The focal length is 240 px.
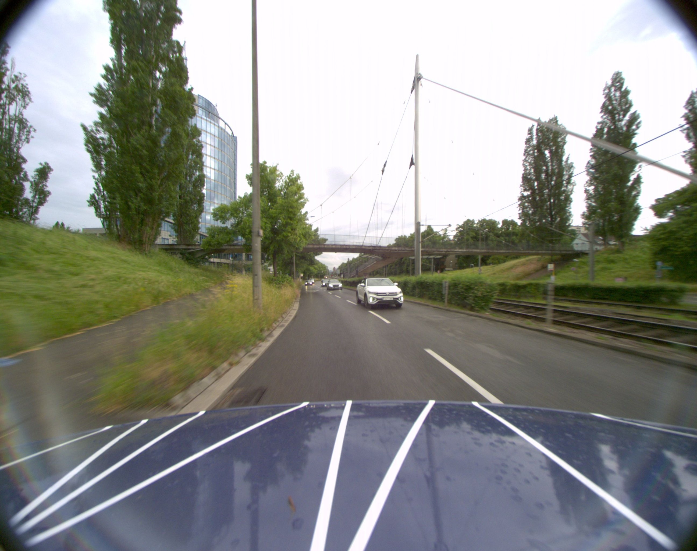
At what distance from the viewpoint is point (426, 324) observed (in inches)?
326

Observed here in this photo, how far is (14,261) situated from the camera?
301 inches

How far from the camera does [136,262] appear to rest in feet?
45.1

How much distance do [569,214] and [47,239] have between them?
66.0 metres

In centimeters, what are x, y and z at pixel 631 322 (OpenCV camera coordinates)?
(933, 147, 812)

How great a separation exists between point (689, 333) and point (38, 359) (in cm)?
1459

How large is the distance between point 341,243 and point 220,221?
14745 mm

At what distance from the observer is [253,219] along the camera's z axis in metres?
7.48

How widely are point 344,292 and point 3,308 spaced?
2239cm

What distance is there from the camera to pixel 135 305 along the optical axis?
8112mm

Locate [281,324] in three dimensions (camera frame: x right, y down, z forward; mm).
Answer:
(-2199, 1486, 7824)

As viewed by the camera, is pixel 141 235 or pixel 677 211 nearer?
pixel 141 235

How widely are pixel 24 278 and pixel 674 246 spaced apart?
45.6 metres

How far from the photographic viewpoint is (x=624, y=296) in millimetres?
14081

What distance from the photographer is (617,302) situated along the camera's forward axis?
14.5m

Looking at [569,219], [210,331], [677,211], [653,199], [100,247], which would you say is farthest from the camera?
[569,219]

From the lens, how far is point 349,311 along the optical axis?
39.5 ft

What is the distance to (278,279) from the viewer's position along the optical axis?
20.1 meters

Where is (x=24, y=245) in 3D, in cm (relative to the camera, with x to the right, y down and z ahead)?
(-1203, -121, 907)

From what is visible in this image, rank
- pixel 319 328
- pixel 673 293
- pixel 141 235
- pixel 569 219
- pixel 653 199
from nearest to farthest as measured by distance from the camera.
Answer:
pixel 319 328 < pixel 673 293 < pixel 141 235 < pixel 653 199 < pixel 569 219

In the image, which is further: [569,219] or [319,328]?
[569,219]

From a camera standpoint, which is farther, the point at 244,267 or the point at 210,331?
the point at 244,267

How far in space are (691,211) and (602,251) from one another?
1539cm
